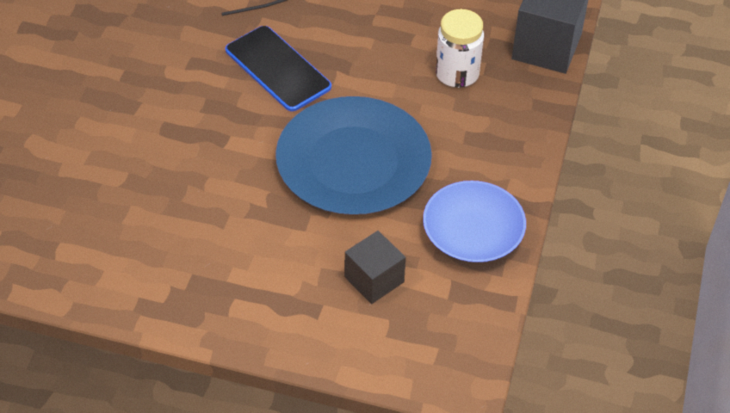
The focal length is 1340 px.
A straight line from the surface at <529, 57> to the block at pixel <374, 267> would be 0.4 m long.
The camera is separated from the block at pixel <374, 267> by 1.6 m.
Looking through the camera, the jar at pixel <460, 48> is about 1.8 m away.
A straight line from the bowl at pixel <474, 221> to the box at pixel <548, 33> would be 0.3 m long.
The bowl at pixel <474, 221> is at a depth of 1.7 m.
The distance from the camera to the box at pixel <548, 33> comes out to 1.8 m.
